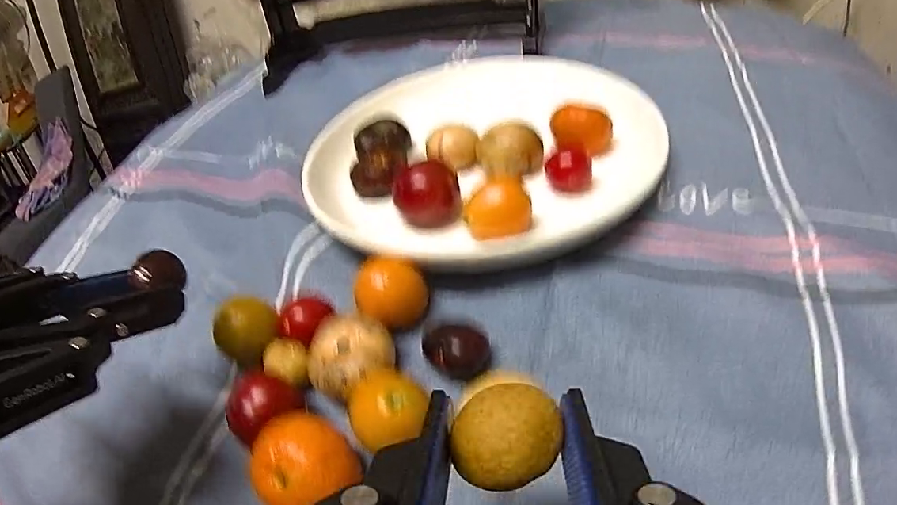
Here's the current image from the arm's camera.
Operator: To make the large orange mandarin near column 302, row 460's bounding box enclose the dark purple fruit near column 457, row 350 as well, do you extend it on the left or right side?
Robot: right
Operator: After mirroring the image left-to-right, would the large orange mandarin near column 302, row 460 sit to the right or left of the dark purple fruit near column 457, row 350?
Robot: right
